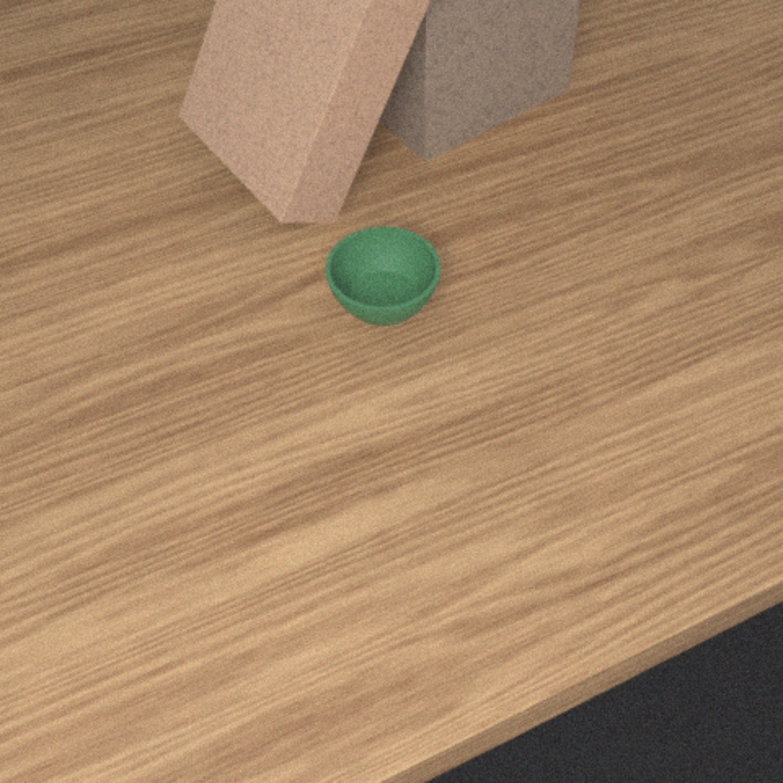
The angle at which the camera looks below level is 52 deg.
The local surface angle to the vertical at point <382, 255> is 27 deg.
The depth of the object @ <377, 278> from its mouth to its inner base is 21 millimetres.
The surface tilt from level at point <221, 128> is 60 deg.
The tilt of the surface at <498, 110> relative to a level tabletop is 90 deg.
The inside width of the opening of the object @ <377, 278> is 51 millimetres.
